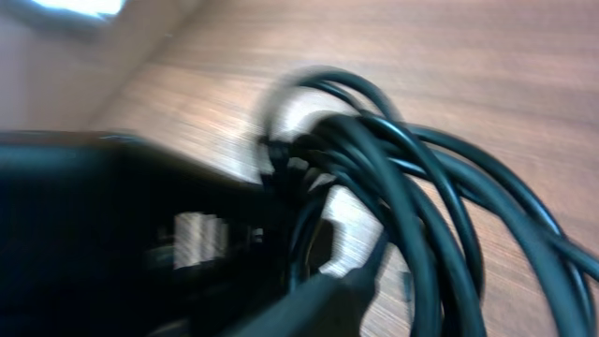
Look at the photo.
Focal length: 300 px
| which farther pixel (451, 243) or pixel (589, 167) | pixel (589, 167) |
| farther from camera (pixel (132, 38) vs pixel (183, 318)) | pixel (132, 38) |
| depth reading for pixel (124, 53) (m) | 0.70 |
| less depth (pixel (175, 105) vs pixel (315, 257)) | pixel (315, 257) |
